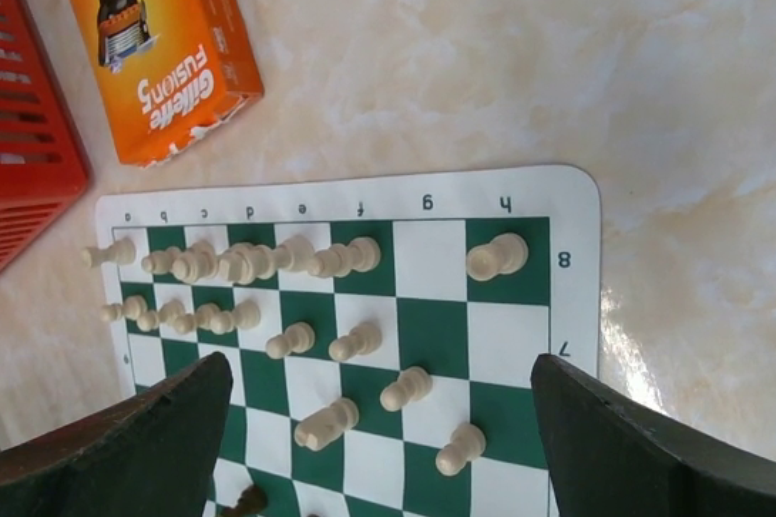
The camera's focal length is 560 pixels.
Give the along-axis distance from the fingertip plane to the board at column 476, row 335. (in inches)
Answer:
2.6 in
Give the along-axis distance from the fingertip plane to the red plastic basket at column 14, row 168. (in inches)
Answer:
7.4 in
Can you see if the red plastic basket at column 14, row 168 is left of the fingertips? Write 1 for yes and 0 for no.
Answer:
1
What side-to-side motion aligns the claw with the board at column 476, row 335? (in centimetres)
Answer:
Right: 4.0 cm
